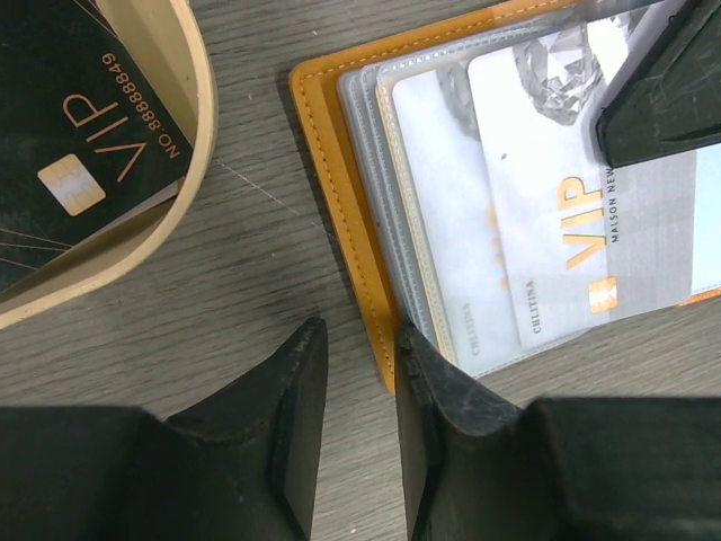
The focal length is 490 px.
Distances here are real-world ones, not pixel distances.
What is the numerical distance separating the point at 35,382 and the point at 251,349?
0.061 meters

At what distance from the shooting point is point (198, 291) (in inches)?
5.51

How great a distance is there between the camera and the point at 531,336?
0.477ft

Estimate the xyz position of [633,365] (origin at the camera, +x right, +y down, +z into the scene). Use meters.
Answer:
(0.104, 0.036, 0.182)

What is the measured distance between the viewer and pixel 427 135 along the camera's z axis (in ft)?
0.397

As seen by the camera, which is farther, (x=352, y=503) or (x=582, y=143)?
(x=352, y=503)

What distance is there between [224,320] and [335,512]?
0.083 m

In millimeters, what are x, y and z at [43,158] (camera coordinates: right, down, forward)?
(-65, -23, 100)

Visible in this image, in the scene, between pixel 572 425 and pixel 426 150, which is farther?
pixel 426 150

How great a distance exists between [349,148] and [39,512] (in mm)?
113

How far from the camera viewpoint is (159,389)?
0.146 m

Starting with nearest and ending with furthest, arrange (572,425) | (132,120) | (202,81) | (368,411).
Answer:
1. (572,425)
2. (202,81)
3. (132,120)
4. (368,411)

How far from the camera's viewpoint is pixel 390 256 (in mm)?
136

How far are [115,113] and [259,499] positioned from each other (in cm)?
8.8

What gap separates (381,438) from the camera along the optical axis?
6.60 inches

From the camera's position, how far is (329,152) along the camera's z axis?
13.1 centimetres

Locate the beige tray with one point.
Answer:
(193,135)

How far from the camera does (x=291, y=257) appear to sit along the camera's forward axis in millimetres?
143
